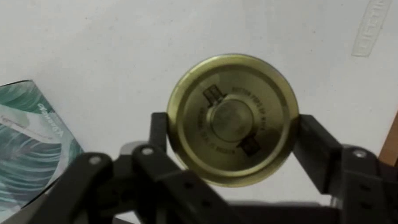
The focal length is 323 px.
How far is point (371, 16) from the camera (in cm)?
31.0
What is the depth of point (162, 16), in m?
0.347
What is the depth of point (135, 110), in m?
0.375
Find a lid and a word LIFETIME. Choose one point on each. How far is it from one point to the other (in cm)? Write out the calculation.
Lid: at (232, 120), depth ~ 16.2 cm
Word LIFETIME: at (376, 15), depth ~ 30.9 cm
Difference in the image plane ~ 18.5 cm
Depth difference = 30.9 - 16.2 = 14.7 cm
Total distance = sqrt(difference in the image plane**2 + depth difference**2) = sqrt(18.5**2 + 14.7**2) = 23.6 cm
